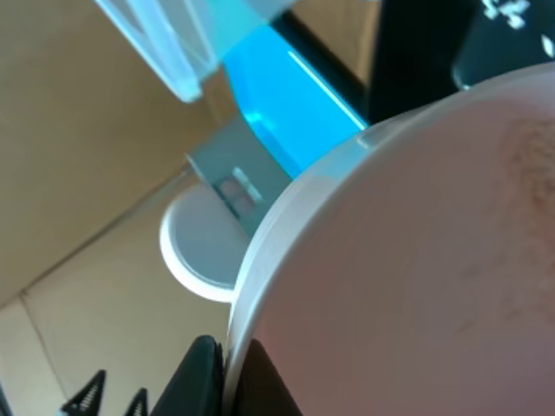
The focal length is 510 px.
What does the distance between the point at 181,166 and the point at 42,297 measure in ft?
1.480

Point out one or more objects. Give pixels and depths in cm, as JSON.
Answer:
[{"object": "bowl", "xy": [510, 260], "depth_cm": 12.7}]

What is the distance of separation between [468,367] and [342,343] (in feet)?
0.117

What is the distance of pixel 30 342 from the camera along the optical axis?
3.723ft

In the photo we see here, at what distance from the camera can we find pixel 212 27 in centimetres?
16.7

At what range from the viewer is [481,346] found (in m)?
0.132

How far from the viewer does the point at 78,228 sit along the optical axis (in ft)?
3.606

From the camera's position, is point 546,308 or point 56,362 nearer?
point 546,308

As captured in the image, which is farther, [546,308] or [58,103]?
[58,103]

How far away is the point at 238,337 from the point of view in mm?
83

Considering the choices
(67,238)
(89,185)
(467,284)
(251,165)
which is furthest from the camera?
(67,238)

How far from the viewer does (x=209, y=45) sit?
0.169 m

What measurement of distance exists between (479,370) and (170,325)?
1085mm

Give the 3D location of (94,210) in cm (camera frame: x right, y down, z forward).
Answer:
(-40.5, 0.5, 107.9)

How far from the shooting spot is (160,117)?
3.113ft

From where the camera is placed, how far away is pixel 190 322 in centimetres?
115.1

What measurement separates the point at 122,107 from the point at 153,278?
0.477 metres

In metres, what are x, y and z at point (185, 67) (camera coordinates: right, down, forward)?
(-0.031, -0.047, 0.165)
